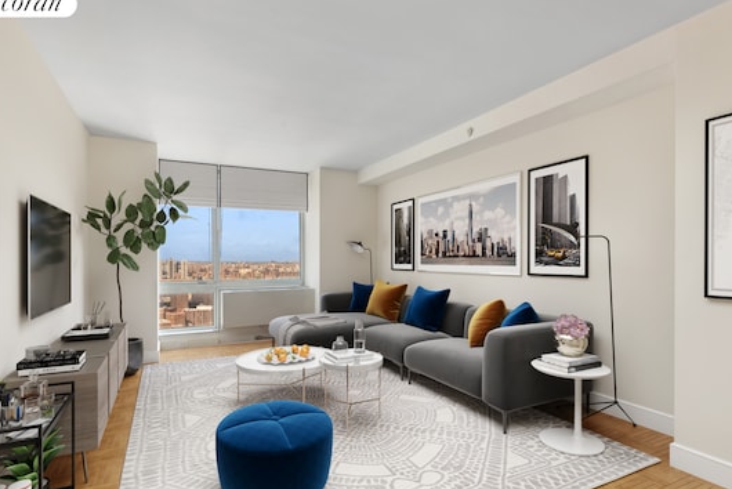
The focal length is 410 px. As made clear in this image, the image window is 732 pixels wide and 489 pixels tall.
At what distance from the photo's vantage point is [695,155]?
2.40 m

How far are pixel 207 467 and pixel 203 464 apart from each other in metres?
0.05

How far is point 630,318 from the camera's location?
3087mm

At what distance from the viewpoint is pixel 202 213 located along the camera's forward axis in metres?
6.16

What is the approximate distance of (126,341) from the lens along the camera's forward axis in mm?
3858

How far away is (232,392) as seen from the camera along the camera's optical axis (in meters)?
3.79

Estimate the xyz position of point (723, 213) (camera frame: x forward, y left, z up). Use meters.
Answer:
(2.25, -1.94, 0.17)

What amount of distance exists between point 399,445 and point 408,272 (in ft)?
10.7

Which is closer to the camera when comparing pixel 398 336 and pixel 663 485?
pixel 663 485

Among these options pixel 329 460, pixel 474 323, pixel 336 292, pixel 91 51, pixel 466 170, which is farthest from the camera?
pixel 336 292

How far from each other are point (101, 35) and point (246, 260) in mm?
4062

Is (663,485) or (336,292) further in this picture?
(336,292)

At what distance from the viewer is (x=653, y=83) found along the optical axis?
2870 mm

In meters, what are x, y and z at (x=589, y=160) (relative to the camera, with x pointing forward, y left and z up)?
(3.41, -1.83, 0.68)

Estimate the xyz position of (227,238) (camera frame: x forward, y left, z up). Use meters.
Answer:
(6.28, 2.09, 0.09)

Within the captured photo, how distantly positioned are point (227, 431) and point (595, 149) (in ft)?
11.0

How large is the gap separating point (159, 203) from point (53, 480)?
360cm

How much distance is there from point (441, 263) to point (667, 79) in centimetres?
291

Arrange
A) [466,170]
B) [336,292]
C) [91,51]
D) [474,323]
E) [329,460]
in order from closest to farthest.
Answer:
[329,460] → [91,51] → [474,323] → [466,170] → [336,292]

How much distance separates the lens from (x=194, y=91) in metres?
3.51

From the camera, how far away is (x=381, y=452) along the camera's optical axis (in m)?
2.61

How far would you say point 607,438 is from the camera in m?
2.80
